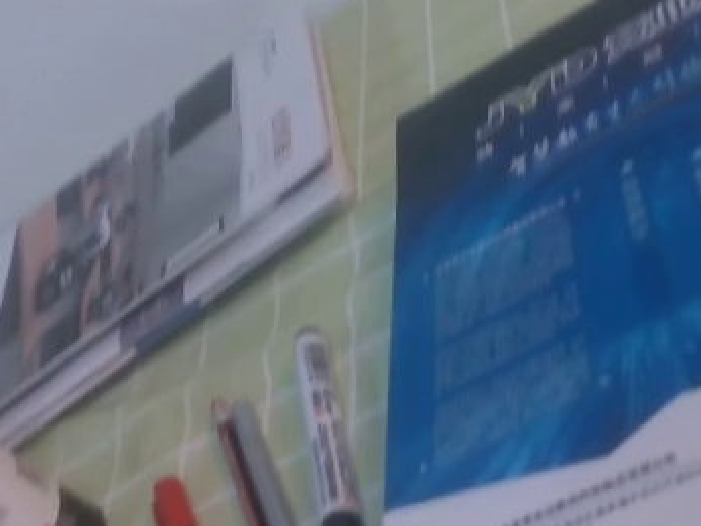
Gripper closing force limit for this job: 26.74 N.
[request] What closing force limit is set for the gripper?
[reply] 26.74 N
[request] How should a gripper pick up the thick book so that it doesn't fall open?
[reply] Grip it firmly across its full thickness, holding both covers closed.
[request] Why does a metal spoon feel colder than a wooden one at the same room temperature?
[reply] Metal conducts heat away from your hand faster than wood does.
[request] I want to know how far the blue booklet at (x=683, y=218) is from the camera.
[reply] 14.7 inches
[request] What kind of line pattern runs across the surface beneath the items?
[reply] Pale, slightly wavy grid lines
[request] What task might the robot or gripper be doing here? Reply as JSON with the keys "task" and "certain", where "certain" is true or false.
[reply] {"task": "picking up or sorting items on a desk", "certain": false}
